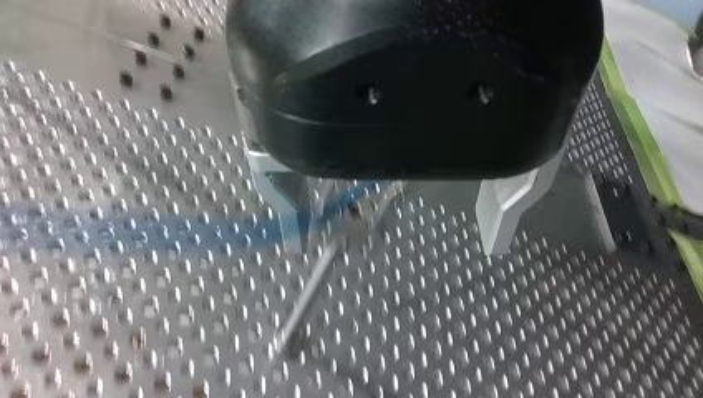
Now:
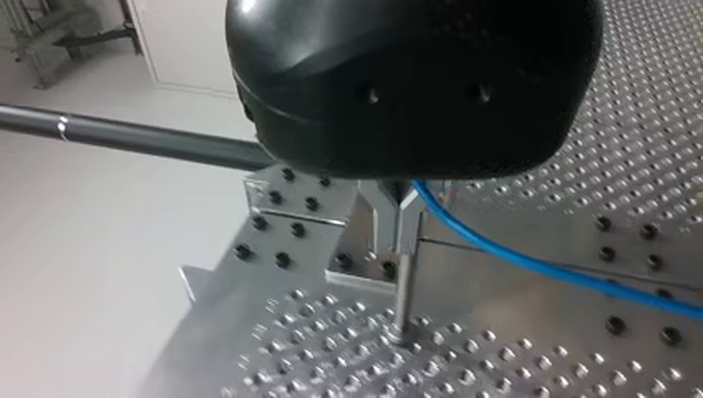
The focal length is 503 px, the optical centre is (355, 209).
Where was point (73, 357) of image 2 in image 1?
out of view
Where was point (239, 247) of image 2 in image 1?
out of view
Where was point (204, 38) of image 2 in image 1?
out of view
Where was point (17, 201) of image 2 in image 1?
out of view
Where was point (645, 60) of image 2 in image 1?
out of view
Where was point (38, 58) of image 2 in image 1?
out of view
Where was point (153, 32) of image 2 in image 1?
out of view
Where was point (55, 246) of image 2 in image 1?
out of view
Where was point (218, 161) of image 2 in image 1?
out of view
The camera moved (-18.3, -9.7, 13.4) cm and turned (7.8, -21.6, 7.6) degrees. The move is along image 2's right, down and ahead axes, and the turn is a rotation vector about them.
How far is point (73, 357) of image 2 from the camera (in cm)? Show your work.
Same point in image 1: out of view, so can't triangulate
Estimated depth ≈ 108.4 cm
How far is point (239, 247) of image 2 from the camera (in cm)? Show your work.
Same point in image 1: out of view, so can't triangulate
Estimated depth ≈ 35.2 cm
